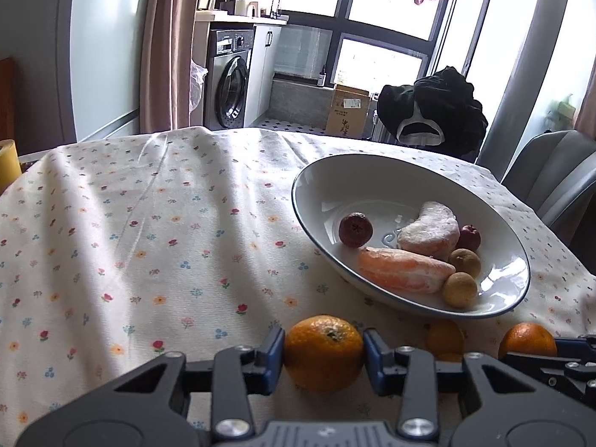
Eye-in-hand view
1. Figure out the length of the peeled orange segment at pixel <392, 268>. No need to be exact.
It's 7 cm long.
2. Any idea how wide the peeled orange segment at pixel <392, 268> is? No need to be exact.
I'd say 3 cm.
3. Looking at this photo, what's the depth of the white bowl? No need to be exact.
It's roughly 31 cm from the lens.
